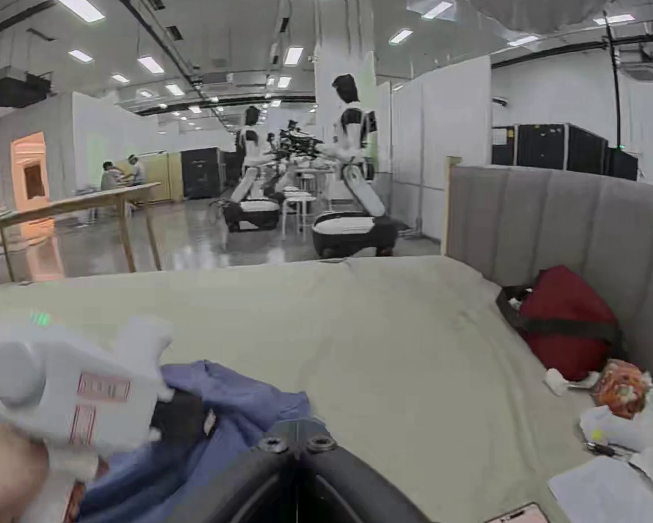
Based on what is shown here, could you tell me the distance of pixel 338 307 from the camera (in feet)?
2.480

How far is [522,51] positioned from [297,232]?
285.30 inches

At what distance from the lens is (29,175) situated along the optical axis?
505.5 centimetres

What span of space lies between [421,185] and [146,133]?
282.78 inches

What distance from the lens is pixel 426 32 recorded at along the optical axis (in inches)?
276.34

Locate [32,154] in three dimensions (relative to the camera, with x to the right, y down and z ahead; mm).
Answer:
(-6606, -2683, 4906)

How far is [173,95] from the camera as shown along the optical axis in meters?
7.095

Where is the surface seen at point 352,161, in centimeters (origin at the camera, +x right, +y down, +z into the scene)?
(20.3, -76.3, 235.9)

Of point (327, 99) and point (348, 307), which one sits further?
point (327, 99)

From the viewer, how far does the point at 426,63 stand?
8282 millimetres

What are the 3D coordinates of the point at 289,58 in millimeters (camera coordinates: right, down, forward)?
(-746, -4681, 6364)

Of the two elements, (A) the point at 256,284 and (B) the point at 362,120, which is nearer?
(A) the point at 256,284

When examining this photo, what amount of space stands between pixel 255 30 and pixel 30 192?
6903 millimetres

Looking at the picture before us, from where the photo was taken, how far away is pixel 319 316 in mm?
708

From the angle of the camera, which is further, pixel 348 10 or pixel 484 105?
pixel 348 10

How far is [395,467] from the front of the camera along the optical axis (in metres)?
0.320

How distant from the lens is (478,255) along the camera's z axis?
94.6 cm

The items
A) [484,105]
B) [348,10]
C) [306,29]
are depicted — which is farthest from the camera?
[306,29]

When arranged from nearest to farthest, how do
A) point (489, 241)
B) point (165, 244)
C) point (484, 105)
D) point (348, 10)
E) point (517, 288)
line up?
point (517, 288)
point (489, 241)
point (484, 105)
point (165, 244)
point (348, 10)

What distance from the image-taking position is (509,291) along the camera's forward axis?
0.697m

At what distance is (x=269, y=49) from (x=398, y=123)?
6023 mm

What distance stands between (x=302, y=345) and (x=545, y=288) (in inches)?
20.21

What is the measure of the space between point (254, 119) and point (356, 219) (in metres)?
2.087
